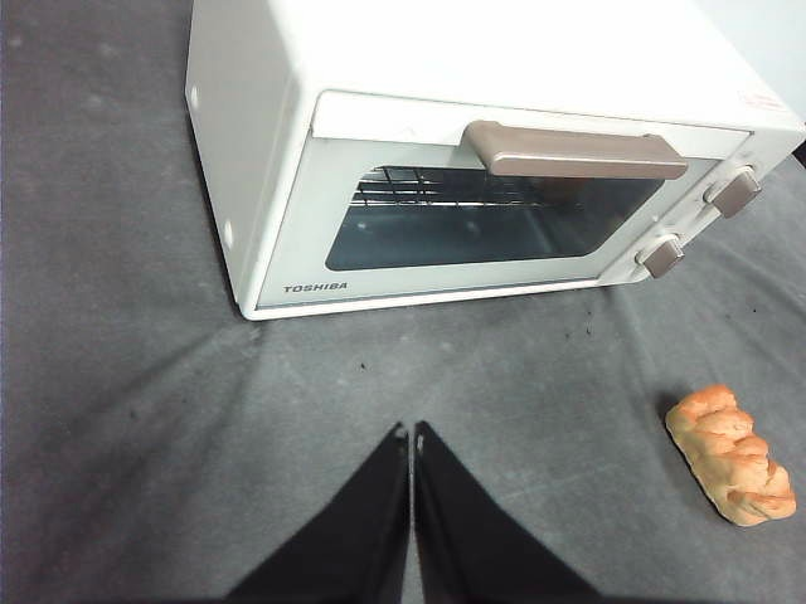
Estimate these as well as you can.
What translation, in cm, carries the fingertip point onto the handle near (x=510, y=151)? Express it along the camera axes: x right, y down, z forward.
4.3, -9.8, 13.7

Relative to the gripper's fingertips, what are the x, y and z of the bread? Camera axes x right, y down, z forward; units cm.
23.5, 10.1, 28.1

